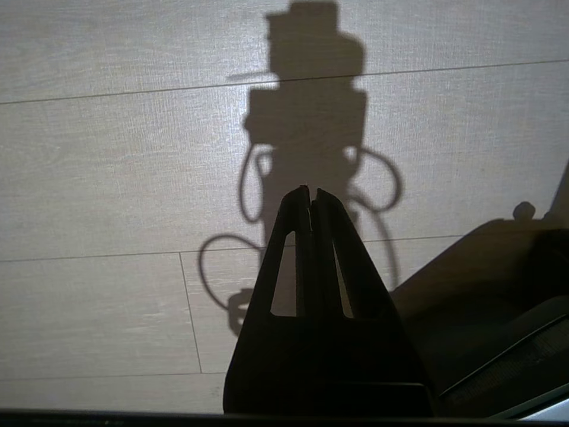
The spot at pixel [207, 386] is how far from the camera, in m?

0.566 metres

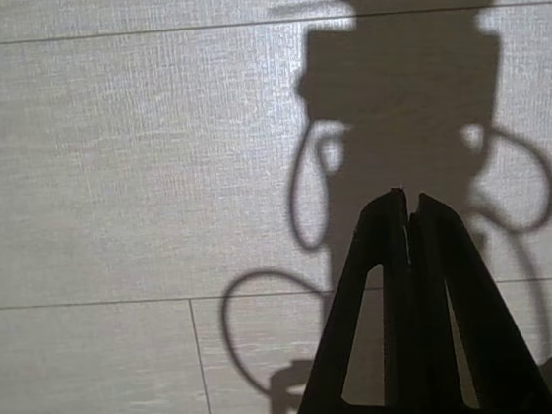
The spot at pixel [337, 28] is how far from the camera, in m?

0.428 metres

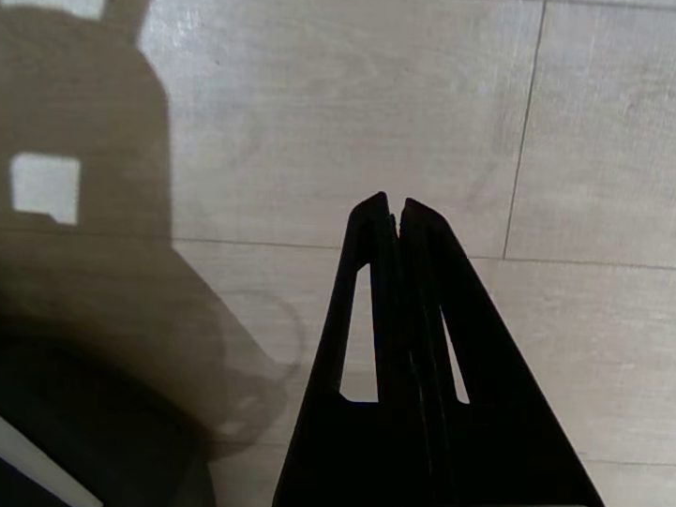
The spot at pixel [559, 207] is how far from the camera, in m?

0.471 metres

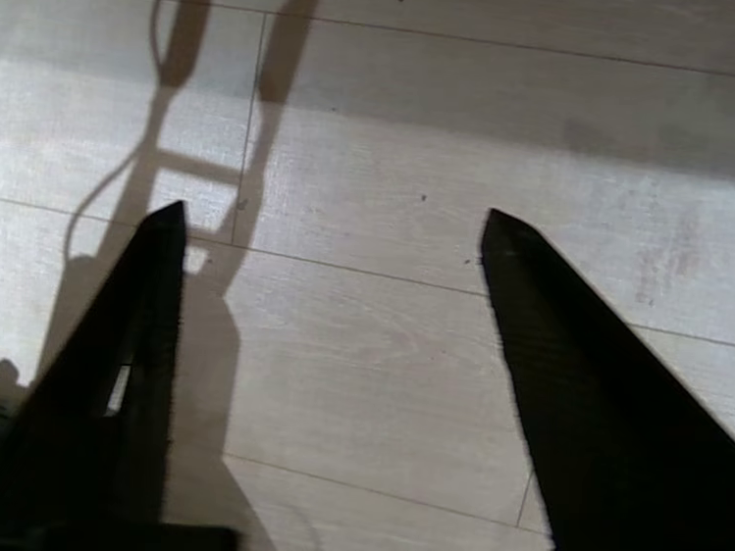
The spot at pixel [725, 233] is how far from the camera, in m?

0.509 metres

